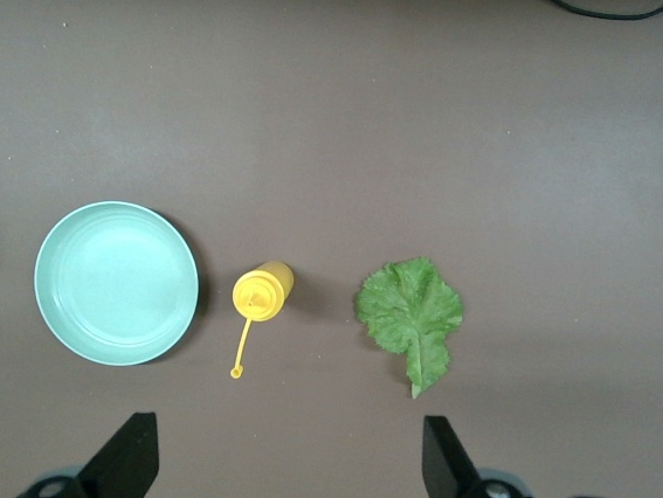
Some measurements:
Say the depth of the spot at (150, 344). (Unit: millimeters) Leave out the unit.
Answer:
548
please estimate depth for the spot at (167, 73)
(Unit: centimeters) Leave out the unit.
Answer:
54.1
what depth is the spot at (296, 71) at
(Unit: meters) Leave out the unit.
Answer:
0.539
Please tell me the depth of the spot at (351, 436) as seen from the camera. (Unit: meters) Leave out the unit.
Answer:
0.570
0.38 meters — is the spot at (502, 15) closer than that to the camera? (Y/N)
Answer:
N
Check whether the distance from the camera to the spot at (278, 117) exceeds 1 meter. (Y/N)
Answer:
N
